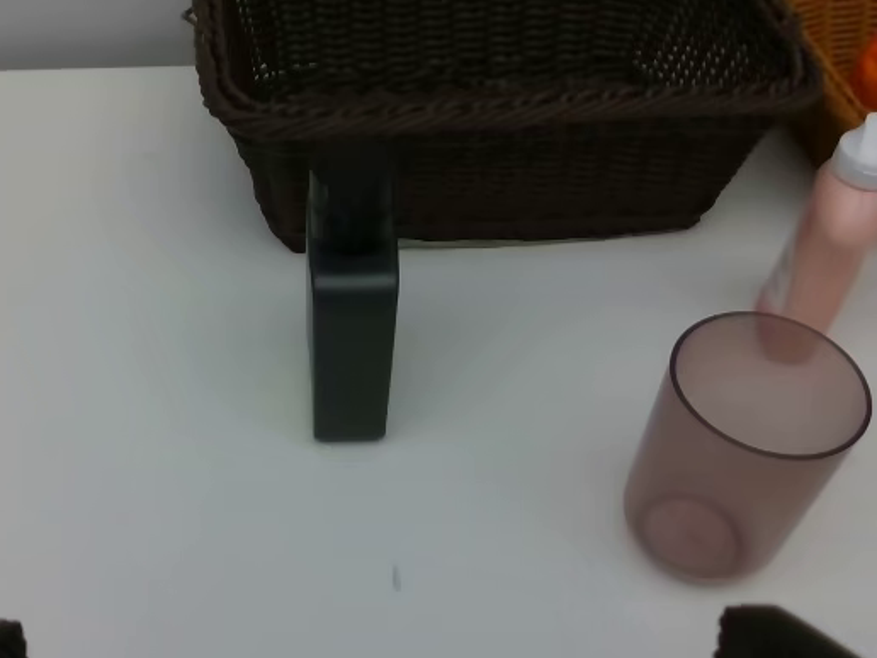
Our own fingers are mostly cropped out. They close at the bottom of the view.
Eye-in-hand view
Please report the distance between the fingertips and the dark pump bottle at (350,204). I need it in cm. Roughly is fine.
28 cm
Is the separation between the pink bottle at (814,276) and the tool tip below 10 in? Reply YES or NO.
NO
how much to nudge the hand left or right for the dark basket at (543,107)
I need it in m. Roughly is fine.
right: 0.09 m
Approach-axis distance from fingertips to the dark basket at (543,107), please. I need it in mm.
376 mm
